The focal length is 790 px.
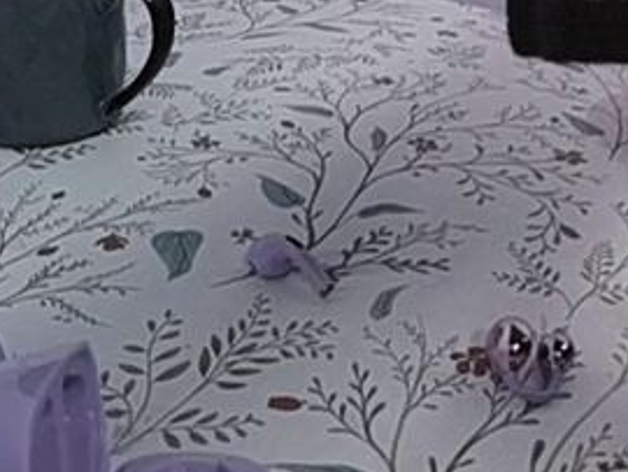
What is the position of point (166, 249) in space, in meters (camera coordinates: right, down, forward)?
(-0.054, 0.005, 0.286)

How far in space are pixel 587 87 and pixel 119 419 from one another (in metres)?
0.386

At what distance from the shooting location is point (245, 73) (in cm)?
46.1

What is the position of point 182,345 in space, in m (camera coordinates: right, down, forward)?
(-0.040, 0.034, 0.240)

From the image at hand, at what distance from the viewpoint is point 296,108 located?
41.5 cm

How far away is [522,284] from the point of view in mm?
282

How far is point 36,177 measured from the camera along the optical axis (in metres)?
0.331

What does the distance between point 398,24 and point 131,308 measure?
39.0 cm

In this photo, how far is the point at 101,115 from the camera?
0.364 metres

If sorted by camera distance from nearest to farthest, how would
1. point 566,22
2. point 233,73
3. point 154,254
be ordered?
1. point 566,22
2. point 154,254
3. point 233,73

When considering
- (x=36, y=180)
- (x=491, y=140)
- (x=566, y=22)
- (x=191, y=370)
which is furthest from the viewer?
(x=491, y=140)

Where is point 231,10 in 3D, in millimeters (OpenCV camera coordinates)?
(-60, -170, 581)

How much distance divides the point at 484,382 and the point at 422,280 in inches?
2.18

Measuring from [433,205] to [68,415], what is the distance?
0.873ft

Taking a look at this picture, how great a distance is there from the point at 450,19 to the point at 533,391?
0.427m

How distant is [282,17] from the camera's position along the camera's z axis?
1.865 feet

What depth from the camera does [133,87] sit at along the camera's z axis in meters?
0.348

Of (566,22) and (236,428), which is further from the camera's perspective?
(236,428)

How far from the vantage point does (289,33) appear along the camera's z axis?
1.750 ft

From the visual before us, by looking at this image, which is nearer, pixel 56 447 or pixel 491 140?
pixel 56 447

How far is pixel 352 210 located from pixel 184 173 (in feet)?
0.250

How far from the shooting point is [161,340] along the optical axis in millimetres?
241

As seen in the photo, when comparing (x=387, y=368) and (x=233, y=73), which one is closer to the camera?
(x=387, y=368)
